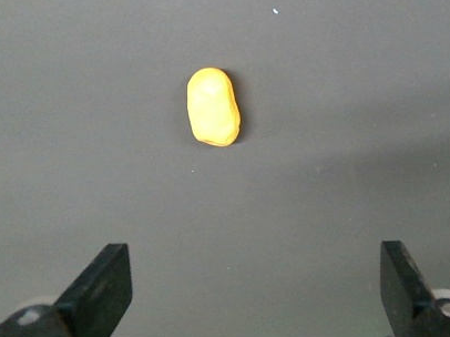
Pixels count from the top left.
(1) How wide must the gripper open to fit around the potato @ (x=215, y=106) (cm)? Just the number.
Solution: 5.9
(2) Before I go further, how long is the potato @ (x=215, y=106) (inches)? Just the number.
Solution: 3.5
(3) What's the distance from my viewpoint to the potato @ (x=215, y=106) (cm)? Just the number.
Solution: 48.2
